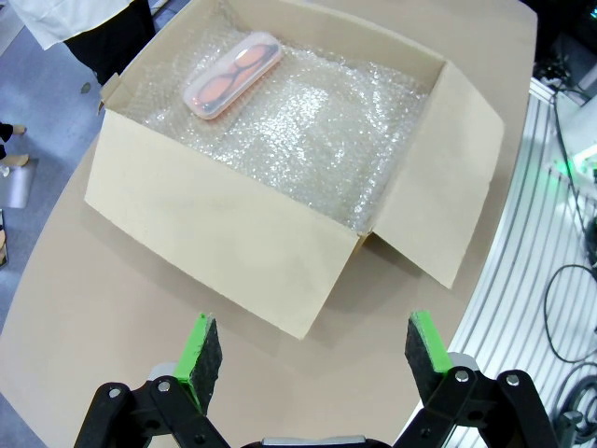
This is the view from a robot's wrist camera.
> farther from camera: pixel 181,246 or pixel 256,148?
Pixel 256,148
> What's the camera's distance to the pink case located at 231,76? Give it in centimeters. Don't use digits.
Forty-four centimetres
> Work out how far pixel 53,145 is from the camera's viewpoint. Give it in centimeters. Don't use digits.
One hundred fifty-five centimetres
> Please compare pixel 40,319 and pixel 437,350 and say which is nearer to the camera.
Pixel 437,350
